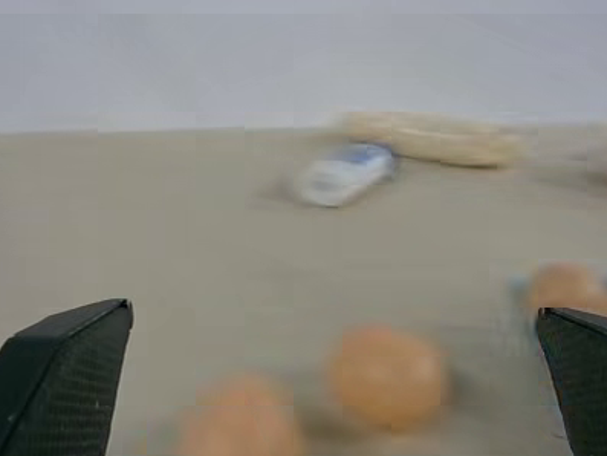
**What distance separates the point at column 74, row 368 from the camera, in millimeters? Return JSON.**
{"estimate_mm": 75}

**Looking at this photo, what's the depth of the point at column 35, row 429, in millimeters? Return JSON.**
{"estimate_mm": 64}

**ok so the point at column 17, row 435 and the point at column 251, row 398, which one is further away from the camera in this shot
Return JSON.**
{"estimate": "point at column 251, row 398"}

